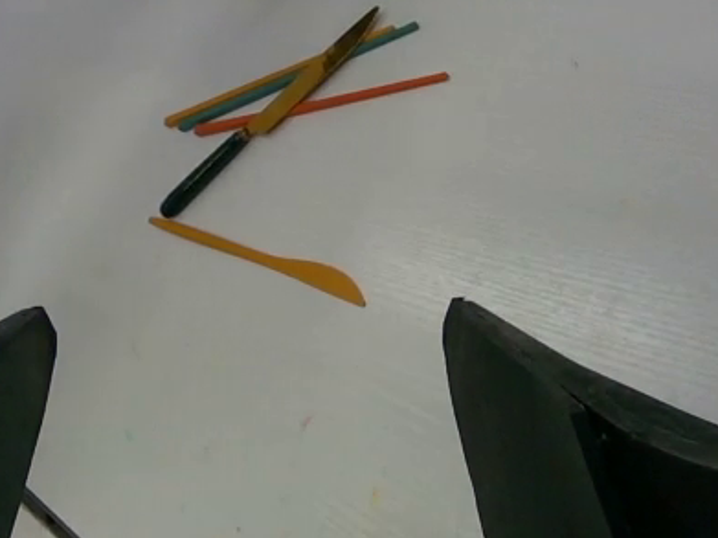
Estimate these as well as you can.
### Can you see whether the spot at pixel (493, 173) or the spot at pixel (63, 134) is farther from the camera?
The spot at pixel (63, 134).

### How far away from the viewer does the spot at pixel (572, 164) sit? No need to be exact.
343 millimeters.

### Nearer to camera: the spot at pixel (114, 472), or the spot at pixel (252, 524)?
The spot at pixel (252, 524).

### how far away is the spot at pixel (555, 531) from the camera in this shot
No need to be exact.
97 millimeters.

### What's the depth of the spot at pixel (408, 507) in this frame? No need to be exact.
349 millimeters.

